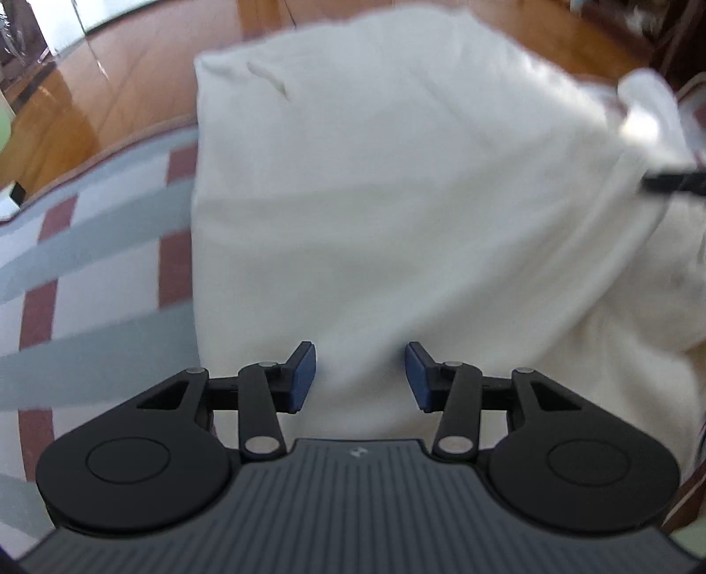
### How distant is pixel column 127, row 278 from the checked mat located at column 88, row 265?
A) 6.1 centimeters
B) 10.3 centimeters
A)

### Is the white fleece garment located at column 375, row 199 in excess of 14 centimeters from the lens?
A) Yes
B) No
A)

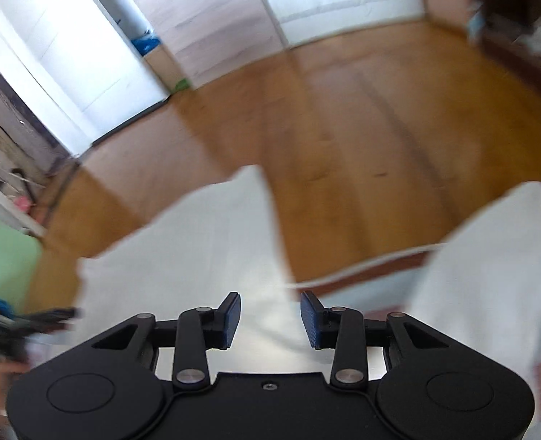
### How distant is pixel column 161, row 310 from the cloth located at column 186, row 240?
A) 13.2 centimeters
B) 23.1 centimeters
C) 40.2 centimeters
A)

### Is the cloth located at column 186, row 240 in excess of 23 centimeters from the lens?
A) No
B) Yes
B)

